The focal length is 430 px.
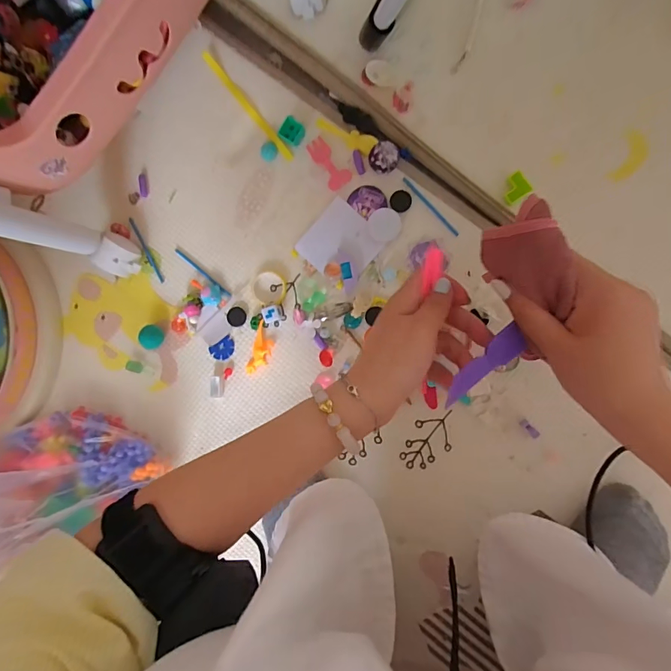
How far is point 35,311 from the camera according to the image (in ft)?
1.56

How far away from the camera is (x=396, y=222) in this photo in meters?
0.43

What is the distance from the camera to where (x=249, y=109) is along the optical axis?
440 mm

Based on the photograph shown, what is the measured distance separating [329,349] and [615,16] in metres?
0.41

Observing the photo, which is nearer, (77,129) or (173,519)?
(173,519)

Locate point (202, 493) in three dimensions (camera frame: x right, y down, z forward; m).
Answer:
(-0.078, 0.092, 0.250)

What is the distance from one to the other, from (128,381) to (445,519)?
374mm

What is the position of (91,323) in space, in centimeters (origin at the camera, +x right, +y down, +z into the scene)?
(-27.6, -1.3, 48.4)

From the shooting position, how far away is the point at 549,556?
0.30 meters

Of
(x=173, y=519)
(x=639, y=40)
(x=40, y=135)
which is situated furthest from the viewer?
(x=639, y=40)

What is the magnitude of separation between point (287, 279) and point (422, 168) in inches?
6.86

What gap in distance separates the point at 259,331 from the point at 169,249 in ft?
0.44

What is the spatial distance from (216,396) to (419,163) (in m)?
0.32

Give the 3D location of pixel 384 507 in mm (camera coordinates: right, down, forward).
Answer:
(51, 180, 448)

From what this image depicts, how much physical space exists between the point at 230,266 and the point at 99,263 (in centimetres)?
13.3

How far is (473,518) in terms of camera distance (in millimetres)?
439

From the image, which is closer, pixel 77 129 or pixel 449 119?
pixel 77 129

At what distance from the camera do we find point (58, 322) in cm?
49.0

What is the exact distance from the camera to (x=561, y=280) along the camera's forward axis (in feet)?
0.83

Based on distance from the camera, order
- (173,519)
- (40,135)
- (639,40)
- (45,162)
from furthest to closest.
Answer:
(639,40) > (45,162) > (40,135) > (173,519)

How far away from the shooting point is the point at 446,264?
16.65 inches

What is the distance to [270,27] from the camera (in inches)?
17.29

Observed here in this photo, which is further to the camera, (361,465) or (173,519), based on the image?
(361,465)
